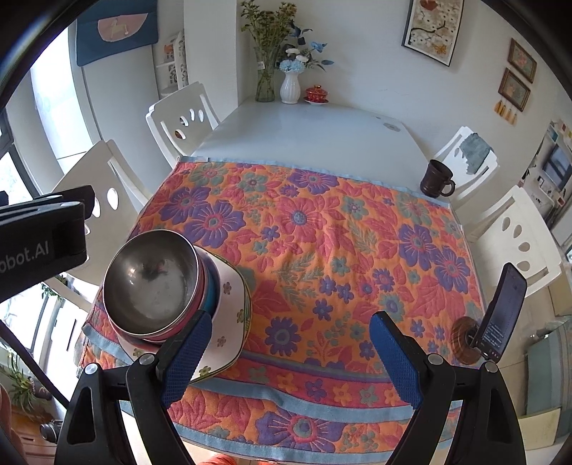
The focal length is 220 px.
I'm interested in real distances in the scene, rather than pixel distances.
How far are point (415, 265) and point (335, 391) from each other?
26.6 centimetres

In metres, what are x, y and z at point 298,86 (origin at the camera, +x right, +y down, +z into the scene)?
(0.046, -0.753, 0.777)

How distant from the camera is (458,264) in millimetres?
370

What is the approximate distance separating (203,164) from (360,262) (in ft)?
1.457

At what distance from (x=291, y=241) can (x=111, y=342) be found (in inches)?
13.88

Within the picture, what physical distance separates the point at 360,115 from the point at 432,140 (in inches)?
18.52

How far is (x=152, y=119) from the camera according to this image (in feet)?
1.473

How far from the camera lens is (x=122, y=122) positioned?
701 mm

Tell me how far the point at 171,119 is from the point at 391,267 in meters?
0.734

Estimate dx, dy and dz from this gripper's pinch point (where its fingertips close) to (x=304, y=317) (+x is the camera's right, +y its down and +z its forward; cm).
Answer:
(2.2, 5.3, 17.5)

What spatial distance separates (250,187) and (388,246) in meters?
0.305

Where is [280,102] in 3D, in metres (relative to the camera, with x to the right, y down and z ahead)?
(-0.033, -0.697, 0.843)

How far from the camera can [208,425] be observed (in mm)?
209

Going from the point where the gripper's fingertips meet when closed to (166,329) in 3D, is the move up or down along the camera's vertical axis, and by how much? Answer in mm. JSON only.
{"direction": "down", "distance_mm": 29}

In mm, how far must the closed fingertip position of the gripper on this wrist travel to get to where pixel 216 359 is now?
149

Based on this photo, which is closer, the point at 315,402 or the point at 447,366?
the point at 447,366

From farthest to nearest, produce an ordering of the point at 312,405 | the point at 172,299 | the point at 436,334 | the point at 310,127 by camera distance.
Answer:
1. the point at 310,127
2. the point at 436,334
3. the point at 312,405
4. the point at 172,299

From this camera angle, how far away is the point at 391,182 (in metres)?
0.520

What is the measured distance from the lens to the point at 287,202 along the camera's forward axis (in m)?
0.430

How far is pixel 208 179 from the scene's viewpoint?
46.5cm

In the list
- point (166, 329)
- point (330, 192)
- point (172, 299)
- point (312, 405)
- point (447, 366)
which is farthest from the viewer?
point (330, 192)

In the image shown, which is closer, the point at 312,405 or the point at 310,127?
the point at 312,405

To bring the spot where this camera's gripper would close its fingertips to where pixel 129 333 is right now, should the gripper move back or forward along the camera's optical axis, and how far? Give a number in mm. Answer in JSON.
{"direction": "forward", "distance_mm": 26}

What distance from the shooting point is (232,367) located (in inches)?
9.95

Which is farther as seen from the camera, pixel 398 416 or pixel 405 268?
pixel 405 268

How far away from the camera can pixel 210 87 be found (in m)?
0.722

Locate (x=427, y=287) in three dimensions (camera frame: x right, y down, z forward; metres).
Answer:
(0.251, 0.060, 0.339)
